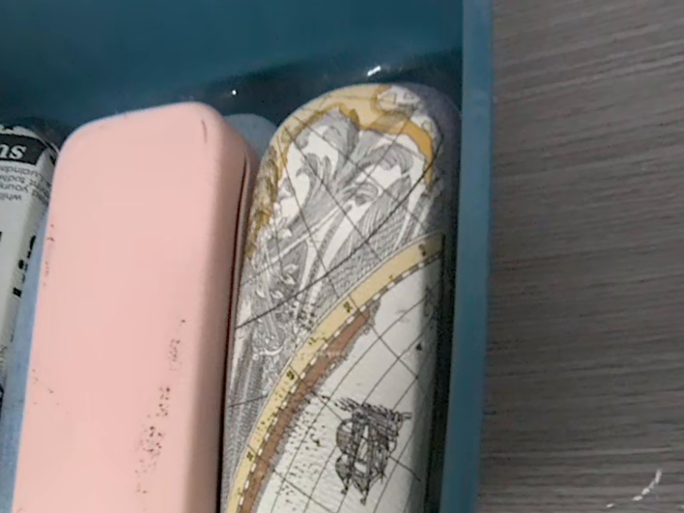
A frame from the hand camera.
Identify the one closer to the camera: the dark teal shallow plastic tray at column 155, row 15 or the point at column 55, row 106. -> The dark teal shallow plastic tray at column 155, row 15.
Identify the one closer to the camera: the point at column 125, row 36 or the point at column 683, row 228. -> The point at column 683, row 228.
Identify the one closer to the camera: the point at column 608, row 312 or the point at column 381, row 0. -> The point at column 608, row 312.
Measure the dark teal shallow plastic tray at column 155, row 15 to the point at column 556, row 338, straight line. -> 19.5 cm.
distance camera the point at column 556, row 338 -> 22.3 cm.
What's the depth to the point at column 52, row 221? -> 22.2 cm.
What's the straight distance from the point at column 381, row 0 over to the point at column 55, row 106? -> 17.1 cm.
